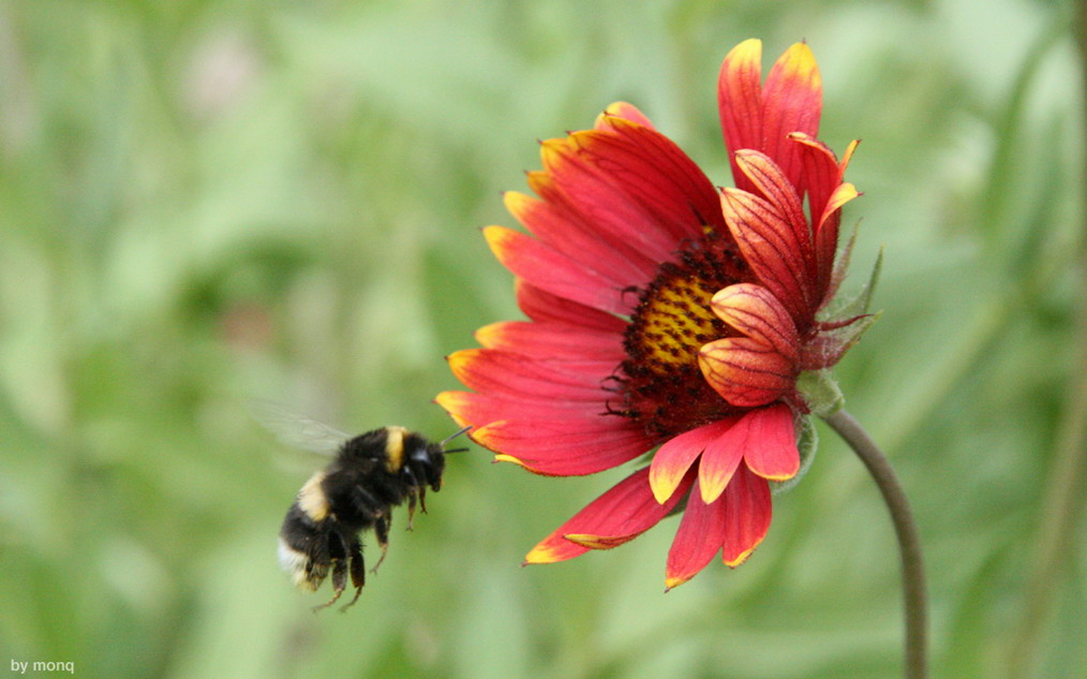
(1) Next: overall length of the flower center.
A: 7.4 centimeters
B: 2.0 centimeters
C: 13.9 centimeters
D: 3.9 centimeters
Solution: B
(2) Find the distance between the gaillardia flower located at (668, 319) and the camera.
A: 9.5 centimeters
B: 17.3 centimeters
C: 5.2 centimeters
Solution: B
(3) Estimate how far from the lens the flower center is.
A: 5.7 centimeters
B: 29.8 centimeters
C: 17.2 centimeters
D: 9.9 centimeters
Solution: C
